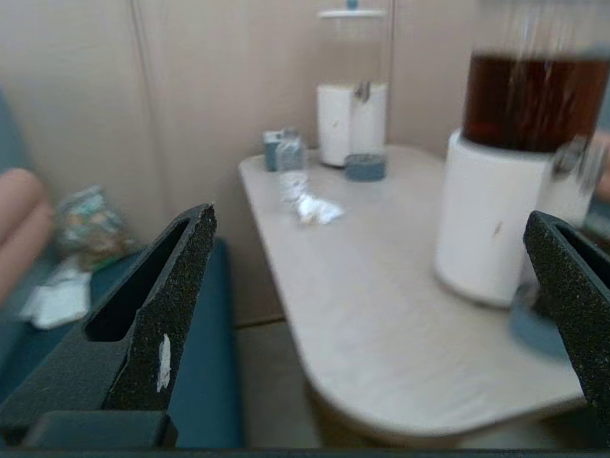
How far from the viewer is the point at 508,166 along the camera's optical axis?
1.751 ft

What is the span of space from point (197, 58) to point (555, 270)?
4.677ft

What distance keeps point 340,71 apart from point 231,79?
374mm

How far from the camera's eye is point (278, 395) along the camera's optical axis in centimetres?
139.8

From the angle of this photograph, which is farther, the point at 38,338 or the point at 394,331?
the point at 38,338

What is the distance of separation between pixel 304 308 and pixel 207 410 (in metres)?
0.34

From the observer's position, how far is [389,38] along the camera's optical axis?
1.43 metres

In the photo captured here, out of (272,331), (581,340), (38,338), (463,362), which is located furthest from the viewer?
(272,331)

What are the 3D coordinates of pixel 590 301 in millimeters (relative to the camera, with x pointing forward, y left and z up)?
(90, -66, -17)

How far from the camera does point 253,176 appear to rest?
48.40 inches

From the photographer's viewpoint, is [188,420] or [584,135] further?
[188,420]

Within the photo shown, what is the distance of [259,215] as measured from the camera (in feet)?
3.17

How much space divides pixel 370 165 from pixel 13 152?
3.395 ft

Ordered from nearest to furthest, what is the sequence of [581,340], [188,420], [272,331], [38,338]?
[581,340] → [188,420] → [38,338] → [272,331]

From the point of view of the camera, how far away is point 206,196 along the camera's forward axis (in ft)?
5.00

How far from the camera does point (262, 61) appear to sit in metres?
1.40

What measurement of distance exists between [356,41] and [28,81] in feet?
3.21

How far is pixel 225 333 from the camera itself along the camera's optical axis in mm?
1024

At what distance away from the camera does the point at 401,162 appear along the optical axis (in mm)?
1288

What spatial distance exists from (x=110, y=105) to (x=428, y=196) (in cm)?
102.8

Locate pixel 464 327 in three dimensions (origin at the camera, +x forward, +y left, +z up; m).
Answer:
(0.581, -0.231, -0.142)

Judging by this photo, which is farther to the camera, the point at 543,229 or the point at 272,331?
the point at 272,331

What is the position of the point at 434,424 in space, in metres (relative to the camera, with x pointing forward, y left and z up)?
(0.438, -0.142, -0.213)
